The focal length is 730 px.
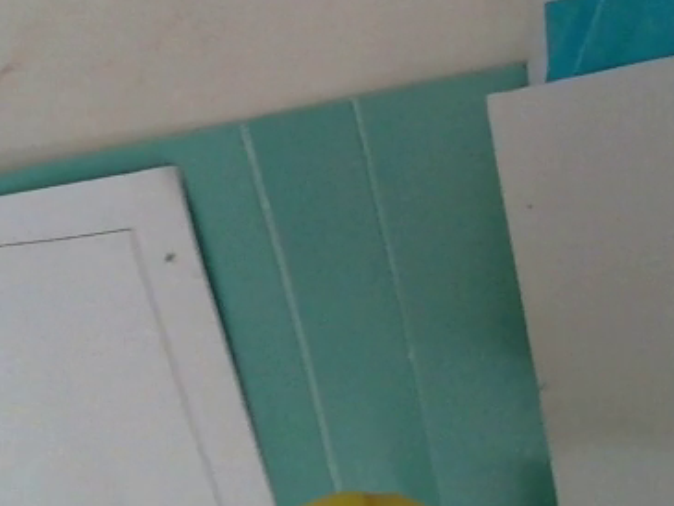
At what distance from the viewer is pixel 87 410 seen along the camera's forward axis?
15.6 centimetres

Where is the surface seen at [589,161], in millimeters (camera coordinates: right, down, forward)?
(33, -12, 93)

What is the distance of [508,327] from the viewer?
107mm

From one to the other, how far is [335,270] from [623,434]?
5.0 centimetres

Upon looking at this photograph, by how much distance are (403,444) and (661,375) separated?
0.044 meters

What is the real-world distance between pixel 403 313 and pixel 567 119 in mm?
39

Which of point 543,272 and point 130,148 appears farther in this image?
point 130,148

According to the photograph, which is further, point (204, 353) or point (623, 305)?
point (204, 353)

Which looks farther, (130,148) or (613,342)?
(130,148)

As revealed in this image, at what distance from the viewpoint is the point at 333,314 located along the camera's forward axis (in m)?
0.120

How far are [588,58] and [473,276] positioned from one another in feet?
0.113

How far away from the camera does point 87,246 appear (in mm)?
139

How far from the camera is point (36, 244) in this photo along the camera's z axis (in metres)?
0.145

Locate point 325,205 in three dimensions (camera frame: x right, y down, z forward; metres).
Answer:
(-0.002, -0.007, 0.114)

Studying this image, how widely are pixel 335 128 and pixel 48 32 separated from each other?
0.057 m

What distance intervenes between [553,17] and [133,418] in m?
0.111

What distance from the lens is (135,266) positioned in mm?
135

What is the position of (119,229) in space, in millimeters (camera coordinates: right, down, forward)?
(-40, -4, 134)

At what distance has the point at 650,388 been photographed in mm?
99

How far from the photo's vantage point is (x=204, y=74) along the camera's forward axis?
11.6 cm

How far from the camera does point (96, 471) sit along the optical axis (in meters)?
0.162
